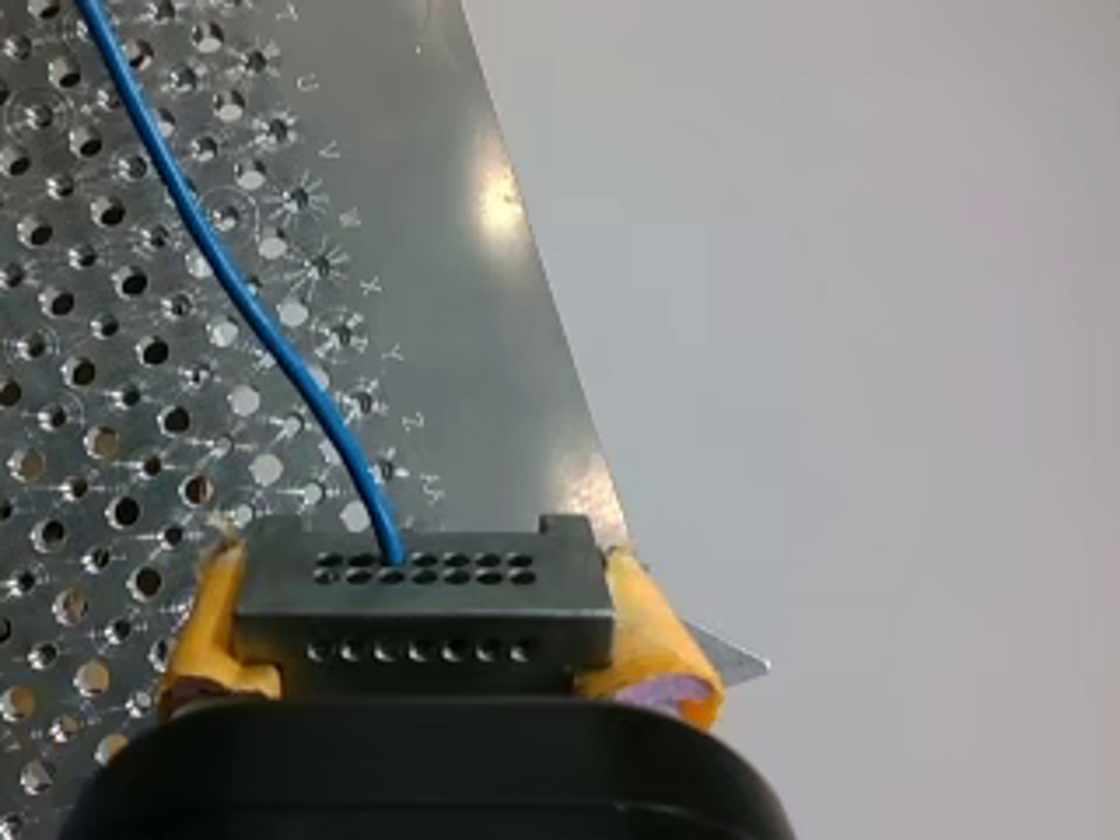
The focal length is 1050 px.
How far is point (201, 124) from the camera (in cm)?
29.2
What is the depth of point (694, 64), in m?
0.32
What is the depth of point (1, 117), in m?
0.29
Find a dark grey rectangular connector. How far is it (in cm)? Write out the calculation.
Pixel: (481, 621)
Opposite edges: (239, 608), (610, 604)
Apparent size = sqrt((610 - 239)^2 + (608 - 604)^2) = 371 px
True size ≈ 3.7 cm
Distance = focal length * true size / apparent size = 1050 * 3.7 / 371 = 10.5 cm
